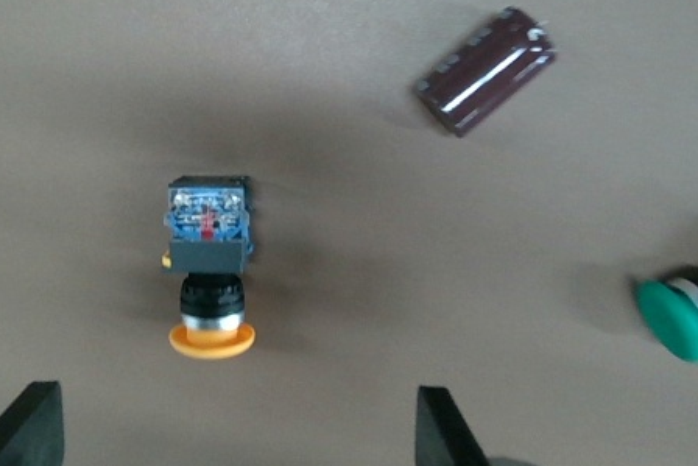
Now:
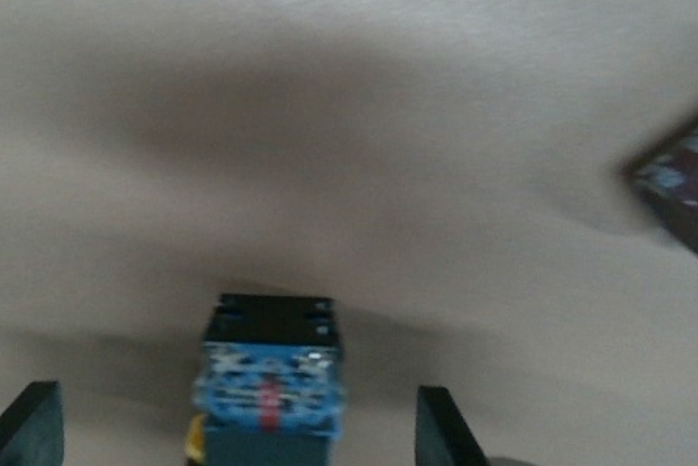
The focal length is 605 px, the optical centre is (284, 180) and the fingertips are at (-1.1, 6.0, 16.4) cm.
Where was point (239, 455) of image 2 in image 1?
[191, 256]
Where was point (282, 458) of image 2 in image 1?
[216, 257]
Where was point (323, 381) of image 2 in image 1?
[236, 209]
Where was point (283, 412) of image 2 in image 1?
[215, 228]
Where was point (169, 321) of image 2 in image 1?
[151, 193]
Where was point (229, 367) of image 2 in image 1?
[183, 202]
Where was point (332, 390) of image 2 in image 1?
[242, 214]
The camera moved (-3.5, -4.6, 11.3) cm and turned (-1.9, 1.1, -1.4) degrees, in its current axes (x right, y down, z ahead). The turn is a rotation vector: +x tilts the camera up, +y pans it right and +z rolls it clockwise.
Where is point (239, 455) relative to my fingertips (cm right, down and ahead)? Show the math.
Same point in image 1: (191, 256)
Lens distortion: small
Corrected for the turn = (191, 256) rotated by (1.9, -1.1, 1.4) degrees = (178, 233)
Parallax in y = 233 - 455 = -222 px
Pixels from centre = 233 - 180 = 53 px
Depth = (focal length · move down - pixels from centre · move ahead) / parallax = (605 · (-4.6) - 53 · 11.3) / (-222) = (-2783 - 598.9) / (-222) = -3381.9 / (-222) = 15.2 cm
Right of the camera = (x - centre x) · depth / focal length = (239 - 284) · 15.2 / 605 = -1.1 cm
Down from the camera = (y - centre y) · depth / focal length = (455 - 180) · 15.2 / 605 = 6.9 cm
Offset = (right, down, depth) - fingertips = (-1.1, 6.9, 15.2) - (-1.1, 6.0, 16.4) = (0.0, 0.9, -1.2) cm
Between the fingers? yes
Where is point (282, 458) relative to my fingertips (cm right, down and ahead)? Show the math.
Same point in image 1: (216, 257)
Lens distortion: small
Corrected for the turn = (216, 257) rotated by (1.9, -1.1, 1.4) degrees = (203, 235)
Parallax in y = 235 - 458 = -223 px
Pixels from centre = 235 - 180 = 55 px
Depth = (focal length · move down - pixels from centre · move ahead) / parallax = (605 · (-4.6) - 55 · 11.3) / (-223) = (-2783 - 621.5) / (-223) = -3404.5 / (-223) = 15.3 cm
Right of the camera = (x - centre x) · depth / focal length = (282 - 284) · 15.3 / 605 = -0.1 cm
Down from the camera = (y - centre y) · depth / focal length = (458 - 180) · 15.3 / 605 = 7.0 cm
Offset = (right, down, depth) - fingertips = (-0.1, 7.0, 15.3) - (-1.1, 6.0, 16.4) = (1.0, 1.0, -1.1) cm
Between the fingers? yes
